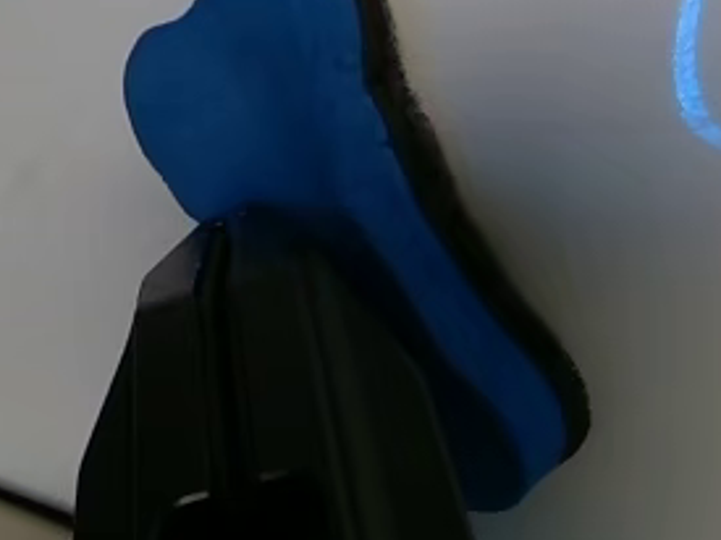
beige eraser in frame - No
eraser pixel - (344, 205)
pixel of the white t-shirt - Not in this picture
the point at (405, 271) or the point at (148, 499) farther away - The point at (405, 271)
